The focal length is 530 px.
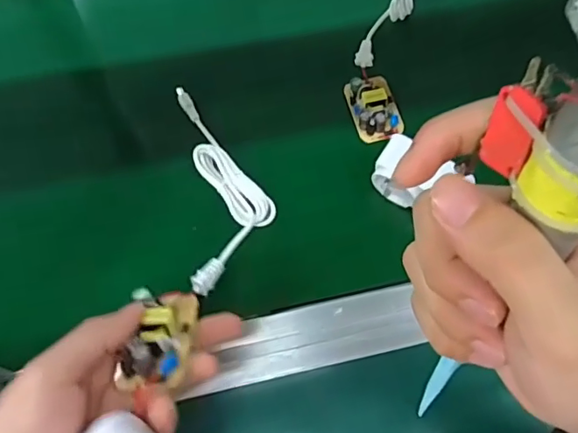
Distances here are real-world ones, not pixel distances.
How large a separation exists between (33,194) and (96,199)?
68mm

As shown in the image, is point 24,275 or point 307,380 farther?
point 24,275

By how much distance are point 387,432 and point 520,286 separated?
21.8 cm

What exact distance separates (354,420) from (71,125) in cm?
45.5

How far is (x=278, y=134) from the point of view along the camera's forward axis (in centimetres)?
54.2

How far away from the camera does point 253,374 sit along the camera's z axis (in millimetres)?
359

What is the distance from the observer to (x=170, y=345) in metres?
0.312

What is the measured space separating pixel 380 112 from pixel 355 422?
229 millimetres

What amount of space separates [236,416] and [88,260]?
33.3 cm

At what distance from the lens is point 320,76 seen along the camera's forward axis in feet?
1.778

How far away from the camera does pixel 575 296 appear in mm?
154

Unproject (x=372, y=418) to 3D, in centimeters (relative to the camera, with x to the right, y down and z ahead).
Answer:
(5.3, 12.4, 34.3)

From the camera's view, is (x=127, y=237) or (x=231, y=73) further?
(x=127, y=237)

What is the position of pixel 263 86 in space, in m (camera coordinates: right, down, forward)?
(-0.026, -0.137, 0.548)

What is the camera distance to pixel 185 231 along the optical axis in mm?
689

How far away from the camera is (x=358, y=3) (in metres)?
0.524

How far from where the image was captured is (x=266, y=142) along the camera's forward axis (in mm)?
533

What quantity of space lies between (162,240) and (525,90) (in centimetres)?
57.7

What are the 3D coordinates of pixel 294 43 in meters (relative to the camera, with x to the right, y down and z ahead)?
(0.006, -0.183, 0.544)

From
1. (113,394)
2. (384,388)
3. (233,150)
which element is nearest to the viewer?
(113,394)

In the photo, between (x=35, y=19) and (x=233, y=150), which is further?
(x=35, y=19)

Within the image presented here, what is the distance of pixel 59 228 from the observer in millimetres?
599

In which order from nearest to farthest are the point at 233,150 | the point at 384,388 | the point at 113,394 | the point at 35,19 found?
1. the point at 113,394
2. the point at 384,388
3. the point at 233,150
4. the point at 35,19
